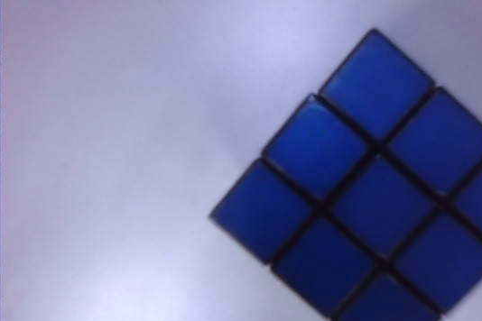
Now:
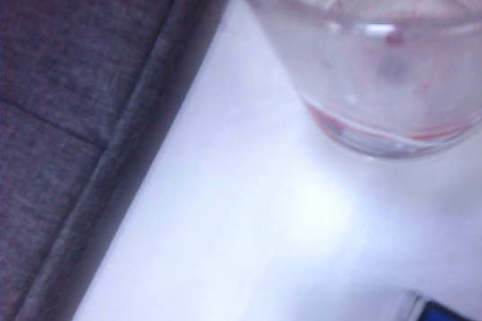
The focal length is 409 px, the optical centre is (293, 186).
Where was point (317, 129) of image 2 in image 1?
out of view
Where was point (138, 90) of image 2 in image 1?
out of view
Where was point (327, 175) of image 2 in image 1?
out of view
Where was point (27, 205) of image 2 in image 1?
out of view
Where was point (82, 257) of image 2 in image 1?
out of view
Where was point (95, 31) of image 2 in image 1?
out of view
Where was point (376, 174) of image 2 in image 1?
out of view
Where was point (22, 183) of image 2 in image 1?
out of view
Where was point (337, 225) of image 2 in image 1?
out of view
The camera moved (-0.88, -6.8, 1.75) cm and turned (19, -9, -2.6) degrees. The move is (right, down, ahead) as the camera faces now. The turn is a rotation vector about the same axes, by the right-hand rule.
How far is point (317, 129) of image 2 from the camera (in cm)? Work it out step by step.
In image 1: out of view, so can't triangulate
Depth ≈ 15.7 cm
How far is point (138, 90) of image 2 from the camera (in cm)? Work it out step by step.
In image 1: out of view, so can't triangulate
Depth ≈ 15.7 cm
